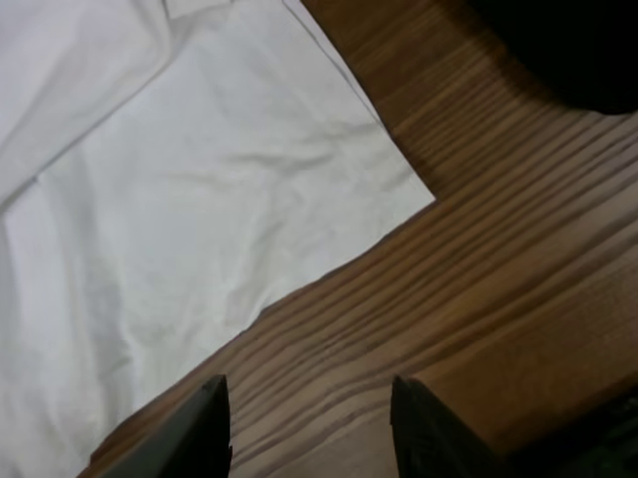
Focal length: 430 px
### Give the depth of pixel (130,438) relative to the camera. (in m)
0.326 m

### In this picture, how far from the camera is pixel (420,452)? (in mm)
73 mm

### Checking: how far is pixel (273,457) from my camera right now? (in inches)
12.6 in

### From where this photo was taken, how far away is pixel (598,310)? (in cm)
26.5 cm

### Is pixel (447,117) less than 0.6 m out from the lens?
yep

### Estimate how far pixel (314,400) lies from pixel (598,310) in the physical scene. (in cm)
19.3 cm

